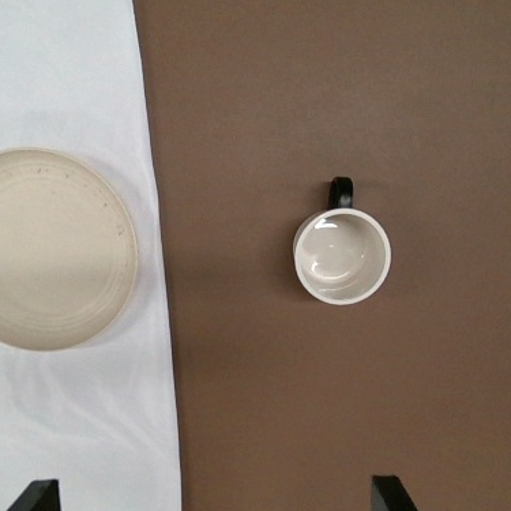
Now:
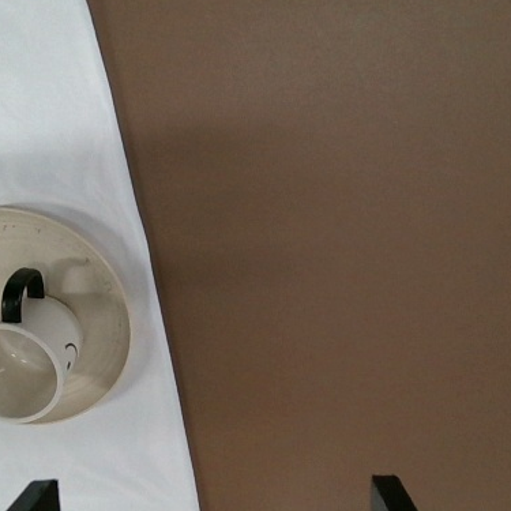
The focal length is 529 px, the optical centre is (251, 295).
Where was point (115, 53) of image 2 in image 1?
[150, 34]
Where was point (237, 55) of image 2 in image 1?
[248, 43]
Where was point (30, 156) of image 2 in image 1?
[70, 112]
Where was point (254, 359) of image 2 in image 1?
[242, 309]
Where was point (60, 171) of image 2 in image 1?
[93, 126]
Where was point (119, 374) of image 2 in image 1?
[121, 311]
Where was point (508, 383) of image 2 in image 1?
[470, 352]
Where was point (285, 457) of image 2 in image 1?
[264, 410]
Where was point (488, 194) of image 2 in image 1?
[451, 174]
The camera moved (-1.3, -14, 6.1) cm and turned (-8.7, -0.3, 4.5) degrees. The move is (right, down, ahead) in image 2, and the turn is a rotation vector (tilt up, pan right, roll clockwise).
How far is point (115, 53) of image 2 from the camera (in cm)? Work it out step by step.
Match in image 1: (150, 34)
Lens distortion: small
Corrected for the turn = (150, 34) rotated by (8.7, 0.3, -4.5) degrees = (118, -65)
Parallax in y = -65 - 53 = -118 px
Pixels from centre = -65 - 295 = -360 px
Depth = (focal length * move down - pixels from centre * move ahead) / parallax = (529 * (-14) - (-360) * 6.1) / (-118) = (-7406 - (-2196)) / (-118) = -5210 / (-118) = 44.2 cm
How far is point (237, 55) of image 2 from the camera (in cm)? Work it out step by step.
Match in image 1: (248, 43)
Lens distortion: small
Corrected for the turn = (248, 43) rotated by (8.7, 0.3, -4.5) degrees = (226, -63)
Parallax in y = -63 - 55 = -118 px
Pixels from centre = -63 - 295 = -358 px
Depth = (focal length * move down - pixels from centre * move ahead) / parallax = (529 * (-14) - (-358) * 6.1) / (-118) = (-7406 - (-2183.8)) / (-118) = -5222.2 / (-118) = 44.3 cm
